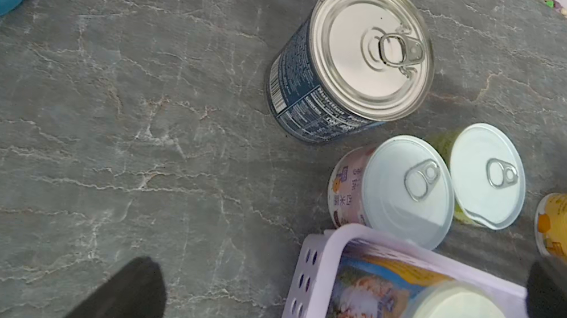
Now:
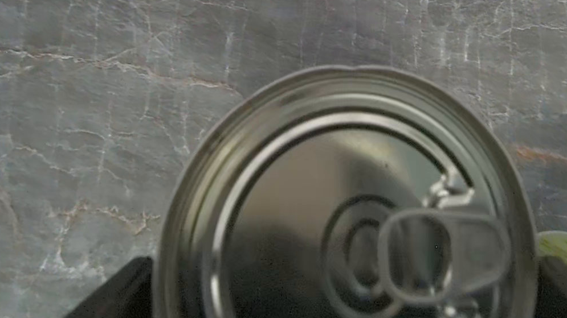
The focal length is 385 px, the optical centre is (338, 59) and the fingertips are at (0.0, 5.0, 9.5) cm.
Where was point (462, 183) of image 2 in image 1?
[407, 28]
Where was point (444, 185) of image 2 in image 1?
[401, 28]
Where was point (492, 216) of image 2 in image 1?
[418, 40]
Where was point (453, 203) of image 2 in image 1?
[405, 34]
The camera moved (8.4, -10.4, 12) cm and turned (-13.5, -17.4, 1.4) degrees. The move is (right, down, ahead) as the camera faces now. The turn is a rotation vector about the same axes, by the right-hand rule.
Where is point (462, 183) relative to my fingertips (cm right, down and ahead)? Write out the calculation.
Same point in image 1: (407, 28)
Lens distortion: small
Without the rotation = (407, 28) rotated by (13.5, 17.4, -1.4) degrees = (545, -80)
Parallax in y = -80 − 183 = -263 px
Pixels from centre = -80 − 59 = -139 px
Depth = (focal length × move down − pixels from centre × move ahead) ÷ parallax = (385 × (-10.4) − (-139) × 12) ÷ (-263) = (-4004 − (-1668)) ÷ (-263) = -2336 ÷ (-263) = 8.9 cm
Right of the camera ≈ 2.8 cm
Down from the camera ≈ 2.7 cm
From the fingertips = (right, down, depth) − fingertips = (2.8, 2.7, 8.9) − (0.0, 5.0, 9.5) = (2.8, -2.3, -0.6) cm
Would closing now pinch that exact spot? no
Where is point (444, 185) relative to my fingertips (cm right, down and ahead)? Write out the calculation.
Same point in image 1: (401, 28)
Lens distortion: small
Without the rotation = (401, 28) rotated by (13.5, 17.4, -1.4) degrees = (537, -80)
Parallax in y = -80 − 185 = -265 px
Pixels from centre = -80 − 59 = -139 px
Depth = (focal length × move down − pixels from centre × move ahead) ÷ parallax = (385 × (-10.4) − (-139) × 12) ÷ (-265) = (-4004 − (-1668)) ÷ (-265) = -2336 ÷ (-265) = 8.8 cm
Right of the camera ≈ 2.4 cm
Down from the camera ≈ 2.7 cm
From the fingertips = (right, down, depth) − fingertips = (2.4, 2.7, 8.8) − (0.0, 5.0, 9.5) = (2.4, -2.3, -0.7) cm
Would closing now pinch that exact spot? no
